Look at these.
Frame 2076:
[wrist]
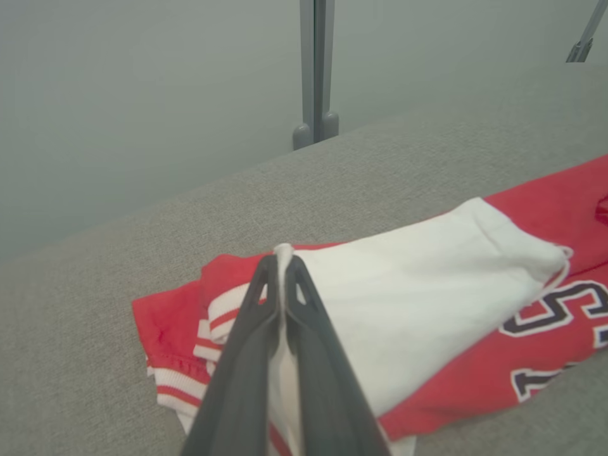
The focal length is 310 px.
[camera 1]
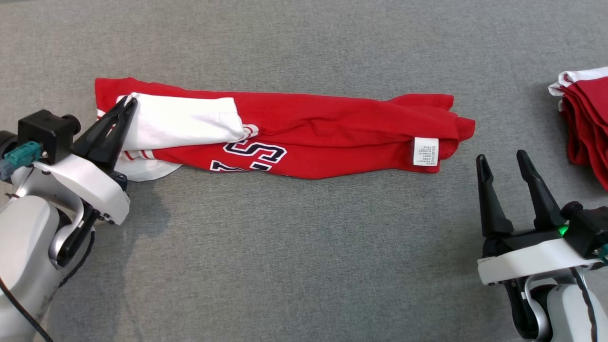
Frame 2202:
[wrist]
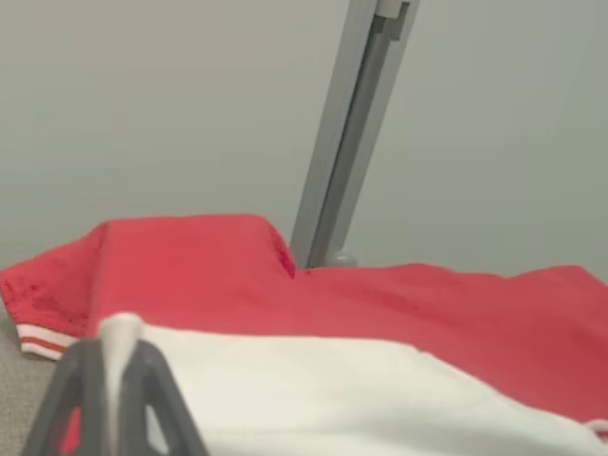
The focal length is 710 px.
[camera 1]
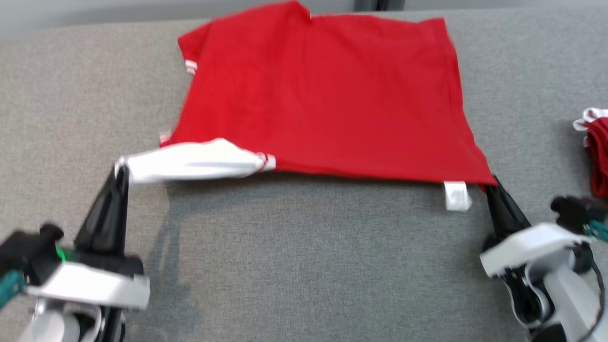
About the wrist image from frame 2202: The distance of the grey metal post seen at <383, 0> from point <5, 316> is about 490 mm.
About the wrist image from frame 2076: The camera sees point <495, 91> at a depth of 416 mm.
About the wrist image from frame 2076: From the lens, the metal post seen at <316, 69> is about 574 mm away.
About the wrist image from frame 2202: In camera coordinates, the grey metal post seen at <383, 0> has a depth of 714 mm.
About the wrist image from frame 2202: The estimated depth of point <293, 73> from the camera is 694 mm.
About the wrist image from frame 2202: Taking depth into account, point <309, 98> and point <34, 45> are 263 mm apart.
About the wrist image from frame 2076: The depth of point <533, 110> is 359 mm.
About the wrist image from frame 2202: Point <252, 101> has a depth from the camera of 686 mm.
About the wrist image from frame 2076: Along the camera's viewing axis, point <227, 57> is 466 mm out.
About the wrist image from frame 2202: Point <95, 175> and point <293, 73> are 206 mm apart.
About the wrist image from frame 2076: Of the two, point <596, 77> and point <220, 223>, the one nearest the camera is point <220, 223>.
